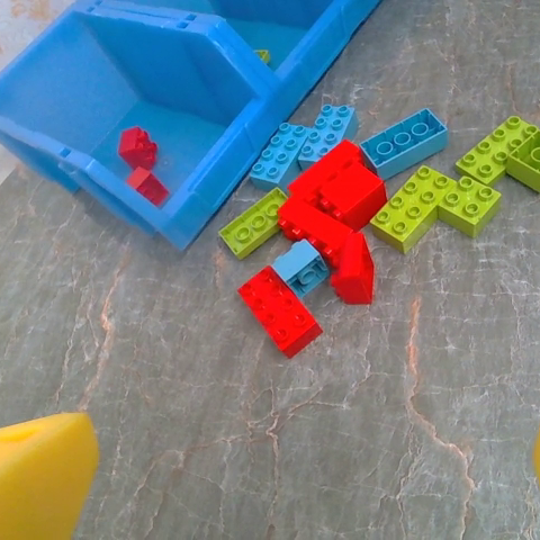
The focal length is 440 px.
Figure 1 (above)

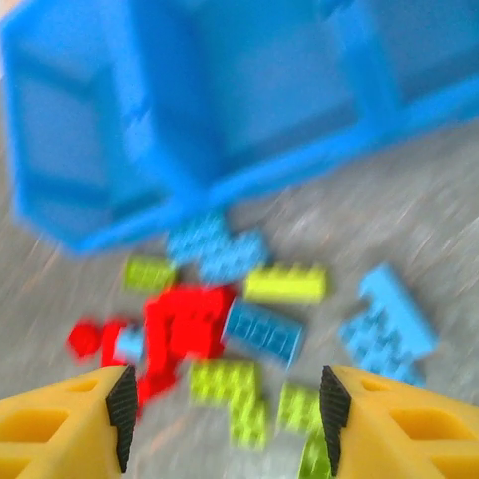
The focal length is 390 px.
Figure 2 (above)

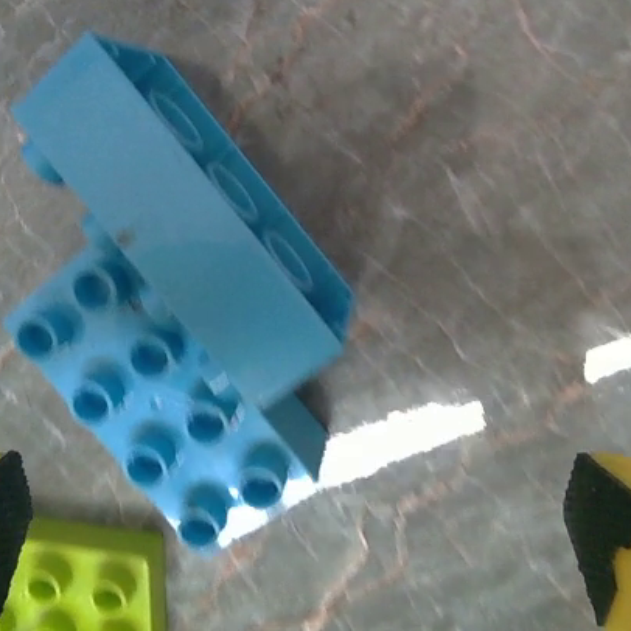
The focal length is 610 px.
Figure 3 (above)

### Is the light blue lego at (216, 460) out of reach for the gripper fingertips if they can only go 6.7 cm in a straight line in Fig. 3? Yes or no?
no

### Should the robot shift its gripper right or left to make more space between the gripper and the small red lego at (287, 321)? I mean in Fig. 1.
right

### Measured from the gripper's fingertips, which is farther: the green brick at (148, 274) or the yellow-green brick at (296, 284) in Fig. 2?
the green brick

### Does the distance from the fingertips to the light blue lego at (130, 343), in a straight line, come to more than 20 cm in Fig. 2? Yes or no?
yes

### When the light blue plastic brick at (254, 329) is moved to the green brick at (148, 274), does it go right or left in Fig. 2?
left

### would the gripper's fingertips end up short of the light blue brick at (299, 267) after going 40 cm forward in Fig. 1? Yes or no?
no

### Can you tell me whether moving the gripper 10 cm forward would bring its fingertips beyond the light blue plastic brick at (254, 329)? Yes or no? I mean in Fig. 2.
no

